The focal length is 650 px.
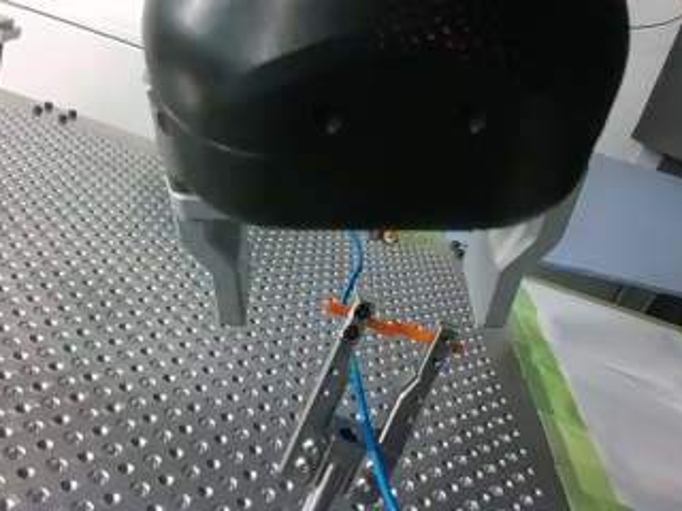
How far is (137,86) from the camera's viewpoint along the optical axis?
1.203 meters

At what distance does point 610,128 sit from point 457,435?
119.9 cm

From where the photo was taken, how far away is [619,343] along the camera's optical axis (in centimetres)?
73.4

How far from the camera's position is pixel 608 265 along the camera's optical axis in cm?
90.3

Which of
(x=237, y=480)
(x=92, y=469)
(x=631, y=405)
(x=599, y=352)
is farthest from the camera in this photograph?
(x=599, y=352)

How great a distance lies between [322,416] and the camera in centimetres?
18.6

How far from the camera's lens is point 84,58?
1175mm

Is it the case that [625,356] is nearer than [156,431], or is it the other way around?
[156,431]

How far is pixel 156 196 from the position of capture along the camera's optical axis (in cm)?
63.7

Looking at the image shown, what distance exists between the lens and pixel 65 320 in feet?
1.310

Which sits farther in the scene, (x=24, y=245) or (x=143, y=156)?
(x=143, y=156)

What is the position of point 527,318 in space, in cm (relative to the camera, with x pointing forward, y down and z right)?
(68.5, 6.6, 19.5)

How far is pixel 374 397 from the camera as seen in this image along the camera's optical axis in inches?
17.54

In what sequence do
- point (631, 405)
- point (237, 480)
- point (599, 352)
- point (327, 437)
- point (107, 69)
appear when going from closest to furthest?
point (327, 437)
point (237, 480)
point (631, 405)
point (599, 352)
point (107, 69)

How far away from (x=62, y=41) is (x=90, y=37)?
51 millimetres

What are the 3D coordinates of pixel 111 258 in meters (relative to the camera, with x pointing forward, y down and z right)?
(0.492, 0.002, -0.176)

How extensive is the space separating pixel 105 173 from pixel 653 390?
0.592 metres

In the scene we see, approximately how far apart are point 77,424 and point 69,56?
1.026m

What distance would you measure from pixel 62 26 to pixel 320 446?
3.857 feet

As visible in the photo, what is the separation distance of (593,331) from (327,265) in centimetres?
32.5

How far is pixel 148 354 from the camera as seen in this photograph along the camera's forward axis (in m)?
0.398

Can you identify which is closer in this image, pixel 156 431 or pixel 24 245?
pixel 156 431

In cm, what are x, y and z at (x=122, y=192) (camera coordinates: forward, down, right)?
(61.4, -6.0, -20.9)
